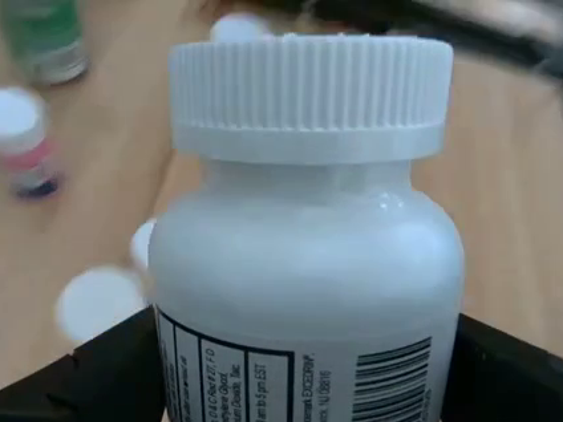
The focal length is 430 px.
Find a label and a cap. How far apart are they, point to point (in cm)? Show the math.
Label: at (238, 400), depth ≈ 7.2 cm
Cap: at (310, 93), depth ≈ 6.1 cm
Difference in the image plane ≈ 4.8 cm
Depth difference = 7.2 - 6.1 = 1.1 cm
Straight-line distance = √(difference in the image plane² + depth difference²) = √(4.8² + 1.1²) = 4.9 cm
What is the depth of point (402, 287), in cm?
6.8
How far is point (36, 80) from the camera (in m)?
0.36
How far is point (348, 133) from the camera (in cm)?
6.3
